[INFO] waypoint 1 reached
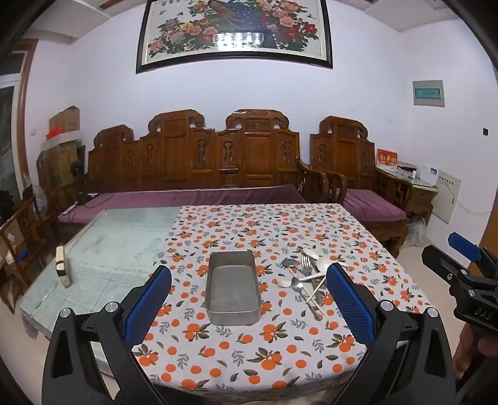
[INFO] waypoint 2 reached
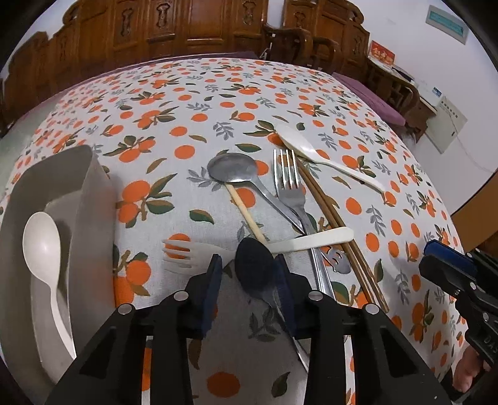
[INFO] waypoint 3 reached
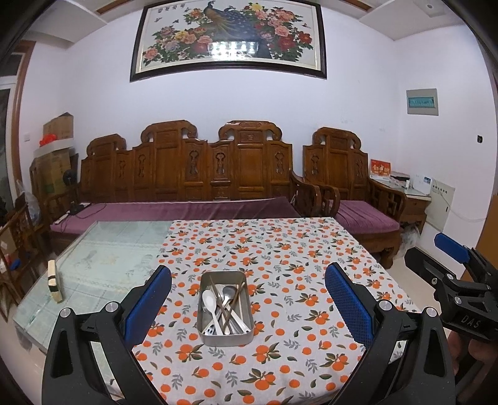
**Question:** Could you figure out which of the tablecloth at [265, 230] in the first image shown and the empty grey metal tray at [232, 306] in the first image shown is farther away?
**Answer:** Farther: the tablecloth

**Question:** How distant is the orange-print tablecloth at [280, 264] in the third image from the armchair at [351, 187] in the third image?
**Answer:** Looks like 137.5 cm.

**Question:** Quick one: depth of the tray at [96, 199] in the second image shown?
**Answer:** That's 10.3 cm.

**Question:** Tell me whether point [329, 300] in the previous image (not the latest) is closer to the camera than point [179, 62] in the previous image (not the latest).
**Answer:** Yep.

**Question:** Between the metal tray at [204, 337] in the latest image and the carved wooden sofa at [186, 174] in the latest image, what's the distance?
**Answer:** I'd say 138.3 cm.

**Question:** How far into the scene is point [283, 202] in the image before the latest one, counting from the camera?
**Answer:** Approximately 16.8 cm.

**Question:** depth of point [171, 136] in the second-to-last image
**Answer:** Close to 19.7 cm.

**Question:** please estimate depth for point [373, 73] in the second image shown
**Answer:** I'd estimate 87.6 cm.

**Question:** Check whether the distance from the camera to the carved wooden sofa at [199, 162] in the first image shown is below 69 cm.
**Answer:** Nope.

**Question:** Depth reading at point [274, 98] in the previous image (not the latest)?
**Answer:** Around 28.2 cm.

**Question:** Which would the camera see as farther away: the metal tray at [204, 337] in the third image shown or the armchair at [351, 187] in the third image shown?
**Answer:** It's the armchair.

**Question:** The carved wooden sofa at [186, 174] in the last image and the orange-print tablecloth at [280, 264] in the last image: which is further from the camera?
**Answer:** It would be the carved wooden sofa.

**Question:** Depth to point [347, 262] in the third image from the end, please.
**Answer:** About 55.6 cm.

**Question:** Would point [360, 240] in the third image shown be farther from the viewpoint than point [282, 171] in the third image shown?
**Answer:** Nope.

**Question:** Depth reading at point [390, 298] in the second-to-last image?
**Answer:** 13.2 cm from the camera.

